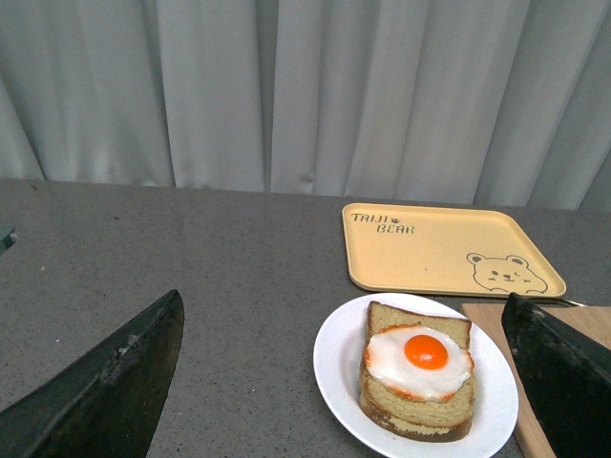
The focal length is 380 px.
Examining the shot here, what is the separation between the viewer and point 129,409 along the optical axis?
0.242 feet

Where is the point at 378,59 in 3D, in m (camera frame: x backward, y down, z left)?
(-0.595, -0.275, -0.115)

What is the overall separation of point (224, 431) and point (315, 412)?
0.282ft

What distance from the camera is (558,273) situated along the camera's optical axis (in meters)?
0.58

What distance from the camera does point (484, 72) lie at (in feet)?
2.01

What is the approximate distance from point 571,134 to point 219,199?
0.66m

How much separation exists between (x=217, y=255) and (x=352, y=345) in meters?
0.26

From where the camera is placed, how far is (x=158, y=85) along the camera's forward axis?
648mm

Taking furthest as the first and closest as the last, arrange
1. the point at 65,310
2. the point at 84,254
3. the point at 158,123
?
1. the point at 158,123
2. the point at 84,254
3. the point at 65,310

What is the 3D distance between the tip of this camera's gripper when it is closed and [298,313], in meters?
0.39

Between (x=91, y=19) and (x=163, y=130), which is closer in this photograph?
(x=91, y=19)

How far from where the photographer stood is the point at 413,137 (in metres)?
0.68

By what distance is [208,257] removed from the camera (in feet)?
1.86

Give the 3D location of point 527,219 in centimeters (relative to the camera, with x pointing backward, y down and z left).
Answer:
(-71.6, -2.8, -42.0)

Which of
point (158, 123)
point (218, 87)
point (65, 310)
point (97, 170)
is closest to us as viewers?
point (65, 310)

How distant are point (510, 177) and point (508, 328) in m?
0.73

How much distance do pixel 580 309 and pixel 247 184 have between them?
22.37 inches

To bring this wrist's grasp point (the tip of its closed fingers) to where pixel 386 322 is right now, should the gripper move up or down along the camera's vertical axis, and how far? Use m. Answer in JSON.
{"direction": "down", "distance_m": 0.074}

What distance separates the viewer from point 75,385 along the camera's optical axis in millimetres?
65

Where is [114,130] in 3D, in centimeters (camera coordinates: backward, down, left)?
(-67.3, -18.6, 33.9)

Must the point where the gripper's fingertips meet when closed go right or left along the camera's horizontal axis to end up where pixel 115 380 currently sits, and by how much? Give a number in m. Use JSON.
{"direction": "left", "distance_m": 0.044}

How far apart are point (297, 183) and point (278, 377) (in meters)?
0.42

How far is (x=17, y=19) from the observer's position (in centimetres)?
59.5

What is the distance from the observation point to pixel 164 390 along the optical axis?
8.8 centimetres

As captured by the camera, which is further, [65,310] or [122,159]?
[122,159]

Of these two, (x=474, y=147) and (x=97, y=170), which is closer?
(x=474, y=147)

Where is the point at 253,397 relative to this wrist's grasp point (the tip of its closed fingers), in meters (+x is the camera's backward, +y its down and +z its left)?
(-0.274, 0.143, 0.061)
